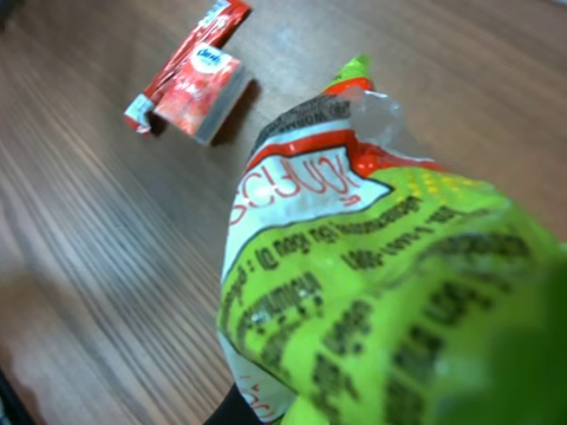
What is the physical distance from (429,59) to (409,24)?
0.035 m

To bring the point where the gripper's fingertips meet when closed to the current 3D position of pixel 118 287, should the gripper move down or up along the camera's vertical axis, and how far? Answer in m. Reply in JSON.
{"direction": "down", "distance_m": 0.033}

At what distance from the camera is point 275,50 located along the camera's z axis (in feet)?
1.094

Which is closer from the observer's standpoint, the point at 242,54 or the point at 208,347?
the point at 208,347

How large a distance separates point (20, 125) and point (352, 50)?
0.360 m

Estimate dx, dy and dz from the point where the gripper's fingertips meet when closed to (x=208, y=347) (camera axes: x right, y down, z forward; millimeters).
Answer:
(-65, 75, 220)

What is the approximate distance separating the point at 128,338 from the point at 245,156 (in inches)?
7.43

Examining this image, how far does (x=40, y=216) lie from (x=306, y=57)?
30.5cm

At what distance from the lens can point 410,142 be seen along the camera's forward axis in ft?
0.932

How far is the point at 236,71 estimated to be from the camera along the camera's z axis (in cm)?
31.2

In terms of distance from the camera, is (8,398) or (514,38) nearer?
(514,38)

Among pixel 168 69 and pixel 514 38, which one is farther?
pixel 168 69

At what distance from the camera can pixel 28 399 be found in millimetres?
367

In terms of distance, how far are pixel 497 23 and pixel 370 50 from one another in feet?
0.313

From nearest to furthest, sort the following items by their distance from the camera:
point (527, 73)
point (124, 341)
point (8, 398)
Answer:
point (527, 73), point (124, 341), point (8, 398)

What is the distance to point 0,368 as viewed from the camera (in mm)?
383

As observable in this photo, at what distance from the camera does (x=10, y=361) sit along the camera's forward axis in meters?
0.381

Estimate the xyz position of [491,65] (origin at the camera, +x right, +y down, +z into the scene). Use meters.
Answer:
(0.154, -0.109, 0.273)

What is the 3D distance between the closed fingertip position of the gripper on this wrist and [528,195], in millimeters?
232

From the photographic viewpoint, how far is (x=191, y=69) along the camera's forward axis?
0.323 metres

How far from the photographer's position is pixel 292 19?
1.092 feet

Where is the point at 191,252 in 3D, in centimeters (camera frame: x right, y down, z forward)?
(-7.8, 3.4, 33.2)

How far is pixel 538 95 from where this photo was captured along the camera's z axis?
26.0 centimetres

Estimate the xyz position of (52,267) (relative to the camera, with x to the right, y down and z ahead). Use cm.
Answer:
(-22.3, 5.3, 38.1)

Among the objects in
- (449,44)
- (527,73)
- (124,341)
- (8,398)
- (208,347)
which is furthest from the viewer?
(8,398)

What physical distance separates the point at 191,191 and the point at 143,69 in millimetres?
139

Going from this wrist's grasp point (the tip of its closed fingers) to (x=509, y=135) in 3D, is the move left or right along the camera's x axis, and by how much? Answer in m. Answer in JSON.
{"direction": "right", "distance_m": 0.156}
